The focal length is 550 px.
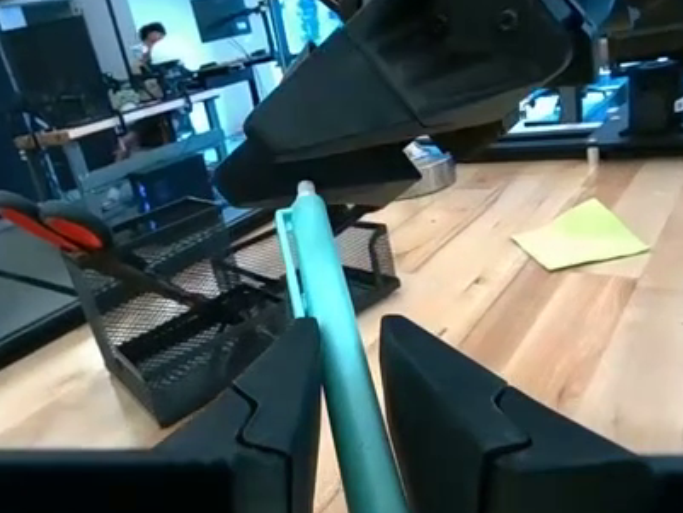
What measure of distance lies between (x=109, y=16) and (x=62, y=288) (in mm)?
2101

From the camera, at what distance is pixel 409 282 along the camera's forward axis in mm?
446

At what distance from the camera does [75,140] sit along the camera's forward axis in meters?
3.263

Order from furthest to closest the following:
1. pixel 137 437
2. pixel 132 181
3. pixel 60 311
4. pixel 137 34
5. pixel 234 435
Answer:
1. pixel 137 34
2. pixel 132 181
3. pixel 60 311
4. pixel 137 437
5. pixel 234 435

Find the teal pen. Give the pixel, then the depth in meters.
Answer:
[331, 326], 0.107 meters

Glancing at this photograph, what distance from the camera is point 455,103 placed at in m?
0.135

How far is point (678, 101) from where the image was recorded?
1.959 feet

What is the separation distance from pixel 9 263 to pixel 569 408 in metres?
4.304

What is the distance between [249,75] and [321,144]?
4426 millimetres

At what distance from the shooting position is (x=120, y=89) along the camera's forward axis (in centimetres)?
361.3

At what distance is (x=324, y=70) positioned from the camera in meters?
0.125

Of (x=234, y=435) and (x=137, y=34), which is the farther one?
(x=137, y=34)

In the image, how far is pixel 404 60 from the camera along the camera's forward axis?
0.440 feet

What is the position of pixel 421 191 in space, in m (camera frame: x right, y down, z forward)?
(0.092, -0.076, 0.650)

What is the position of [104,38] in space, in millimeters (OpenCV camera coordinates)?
(-1748, -1609, 3913)

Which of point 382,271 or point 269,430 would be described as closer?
point 269,430

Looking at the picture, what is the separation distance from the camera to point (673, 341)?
31.4 centimetres

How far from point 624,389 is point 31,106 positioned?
154.61 inches
